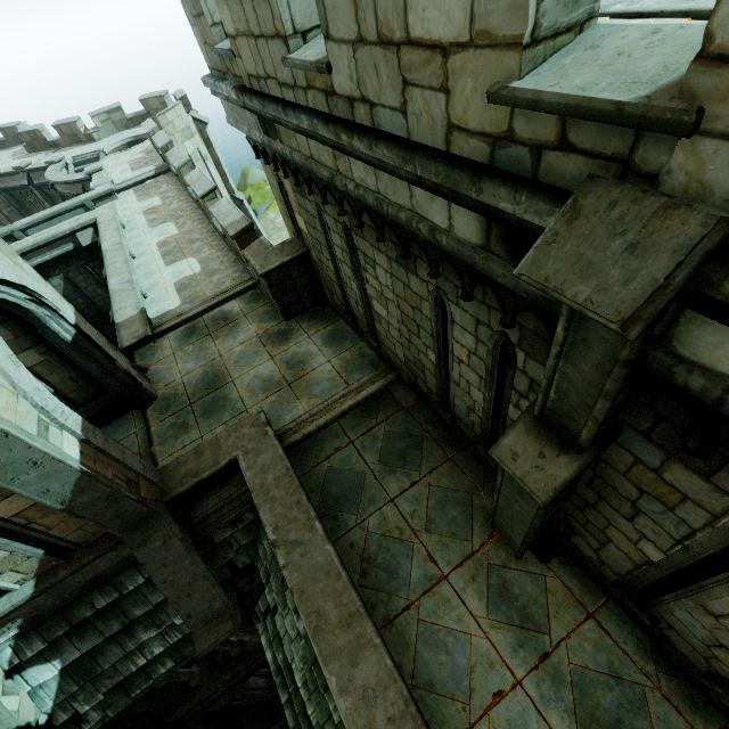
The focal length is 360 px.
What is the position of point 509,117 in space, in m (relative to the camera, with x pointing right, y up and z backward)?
(0.81, 1.38, -2.04)

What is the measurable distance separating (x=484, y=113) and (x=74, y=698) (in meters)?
9.66

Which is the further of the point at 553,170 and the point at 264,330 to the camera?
the point at 264,330

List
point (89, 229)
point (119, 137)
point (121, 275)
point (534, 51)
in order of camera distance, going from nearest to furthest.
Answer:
point (534, 51)
point (121, 275)
point (89, 229)
point (119, 137)

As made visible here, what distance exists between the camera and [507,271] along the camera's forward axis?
8.84 ft

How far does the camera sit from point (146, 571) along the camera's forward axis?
18.6 ft

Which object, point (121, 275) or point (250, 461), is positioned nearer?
point (250, 461)

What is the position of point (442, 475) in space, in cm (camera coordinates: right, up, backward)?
(127, -181, -595)

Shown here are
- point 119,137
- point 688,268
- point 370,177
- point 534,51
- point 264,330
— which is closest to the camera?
point 688,268

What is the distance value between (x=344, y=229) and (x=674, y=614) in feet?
19.9

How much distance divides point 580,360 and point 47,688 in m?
9.08

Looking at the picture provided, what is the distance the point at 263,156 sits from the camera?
7242mm

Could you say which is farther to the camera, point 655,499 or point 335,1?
point 655,499

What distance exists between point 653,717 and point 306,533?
4.29 metres

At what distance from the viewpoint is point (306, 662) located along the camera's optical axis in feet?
17.2

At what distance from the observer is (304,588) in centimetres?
468

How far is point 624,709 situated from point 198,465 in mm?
6394

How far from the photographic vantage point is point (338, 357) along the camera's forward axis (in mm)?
8008

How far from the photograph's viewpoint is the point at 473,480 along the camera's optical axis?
5.80m

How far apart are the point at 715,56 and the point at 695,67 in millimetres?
69

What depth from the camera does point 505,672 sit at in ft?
14.1

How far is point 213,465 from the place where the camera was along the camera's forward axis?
615 cm

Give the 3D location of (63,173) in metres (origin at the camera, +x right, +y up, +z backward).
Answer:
(-18.07, 11.44, -21.86)
